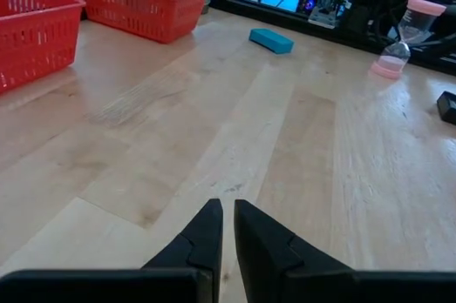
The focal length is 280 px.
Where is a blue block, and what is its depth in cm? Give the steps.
Location: (263, 36)
Edges: (251, 30), (290, 50)
Size in pixels = √((290 - 251)² + (50 - 30)²) = 44 px
True size ≈ 6.9 cm
Depth = focal length · true size / size in pixels = 280 · 6.9 / 44 = 43.9 cm
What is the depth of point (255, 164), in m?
0.206
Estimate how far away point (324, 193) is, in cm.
19.4
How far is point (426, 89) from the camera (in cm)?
40.9
